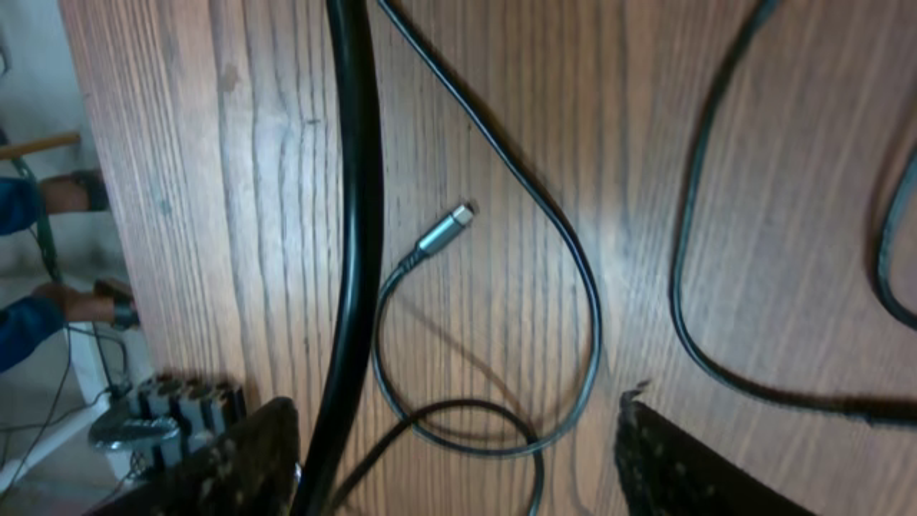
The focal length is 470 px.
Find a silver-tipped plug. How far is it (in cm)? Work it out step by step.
Pixel: (450, 227)
Endpoints: (422, 252), (471, 208)
Size in pixels = √((471 − 422)² + (252 − 208)²) = 66 px
Real size ≈ 3.1 cm
Distance from the camera = focal length × real size / size in pixels = 470 × 3.1 / 66 = 22.1 cm
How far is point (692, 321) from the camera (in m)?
0.210
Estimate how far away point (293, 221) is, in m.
0.231
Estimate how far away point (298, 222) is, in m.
0.231
